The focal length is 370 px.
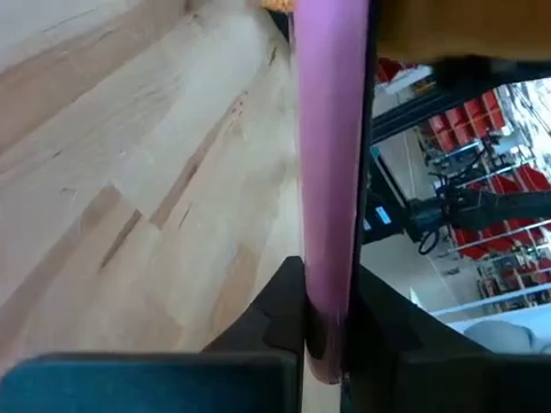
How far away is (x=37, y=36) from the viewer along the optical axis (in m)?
0.22

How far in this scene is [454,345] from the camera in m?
0.06

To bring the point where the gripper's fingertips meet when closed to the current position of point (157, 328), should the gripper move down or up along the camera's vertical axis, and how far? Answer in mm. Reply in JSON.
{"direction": "down", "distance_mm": 50}

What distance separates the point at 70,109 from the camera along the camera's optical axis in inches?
8.60

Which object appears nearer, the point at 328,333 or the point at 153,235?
the point at 328,333

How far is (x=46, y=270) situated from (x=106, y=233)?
0.128 ft

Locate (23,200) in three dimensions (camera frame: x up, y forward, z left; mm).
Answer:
(3, 178, 120)

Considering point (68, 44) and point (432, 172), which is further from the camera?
point (432, 172)

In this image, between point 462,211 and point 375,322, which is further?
point 462,211

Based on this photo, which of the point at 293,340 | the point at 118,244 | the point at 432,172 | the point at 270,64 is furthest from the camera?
the point at 432,172

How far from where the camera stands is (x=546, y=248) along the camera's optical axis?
11.257 feet

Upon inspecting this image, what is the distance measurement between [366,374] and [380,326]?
0.051 ft

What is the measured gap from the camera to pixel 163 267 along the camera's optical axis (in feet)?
0.76

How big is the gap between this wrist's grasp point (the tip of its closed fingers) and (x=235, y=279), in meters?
0.18

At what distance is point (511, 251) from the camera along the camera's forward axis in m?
3.55

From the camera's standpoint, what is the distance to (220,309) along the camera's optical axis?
26.0 centimetres

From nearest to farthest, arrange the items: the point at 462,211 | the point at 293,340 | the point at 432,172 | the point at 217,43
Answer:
the point at 293,340, the point at 217,43, the point at 462,211, the point at 432,172

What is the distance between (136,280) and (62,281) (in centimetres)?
4.1

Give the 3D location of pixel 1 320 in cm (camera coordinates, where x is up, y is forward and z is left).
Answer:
(-4.7, 15.3, 11.3)

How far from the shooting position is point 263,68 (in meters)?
0.49

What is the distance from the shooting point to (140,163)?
0.816ft

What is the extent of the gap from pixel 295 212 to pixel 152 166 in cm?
18.4

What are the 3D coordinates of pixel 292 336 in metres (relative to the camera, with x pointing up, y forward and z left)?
(-0.022, 0.062, -0.003)

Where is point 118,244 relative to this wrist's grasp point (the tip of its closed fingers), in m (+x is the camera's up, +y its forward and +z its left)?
(-0.002, 0.103, 0.101)

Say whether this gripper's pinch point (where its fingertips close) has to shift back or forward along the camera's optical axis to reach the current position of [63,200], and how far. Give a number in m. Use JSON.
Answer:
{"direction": "forward", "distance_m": 0.086}

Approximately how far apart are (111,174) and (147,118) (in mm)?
62

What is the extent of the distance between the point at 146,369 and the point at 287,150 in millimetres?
421
